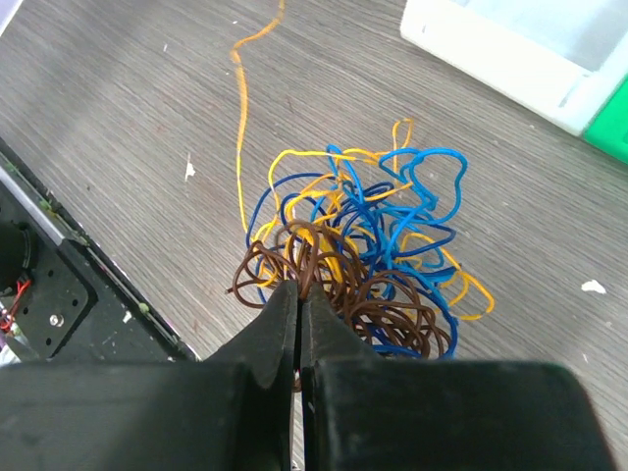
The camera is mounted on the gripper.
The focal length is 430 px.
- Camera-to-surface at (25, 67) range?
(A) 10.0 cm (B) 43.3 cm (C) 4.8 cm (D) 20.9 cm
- B
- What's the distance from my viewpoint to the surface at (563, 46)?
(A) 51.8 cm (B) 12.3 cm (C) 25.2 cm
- C
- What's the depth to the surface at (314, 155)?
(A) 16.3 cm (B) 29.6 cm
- B
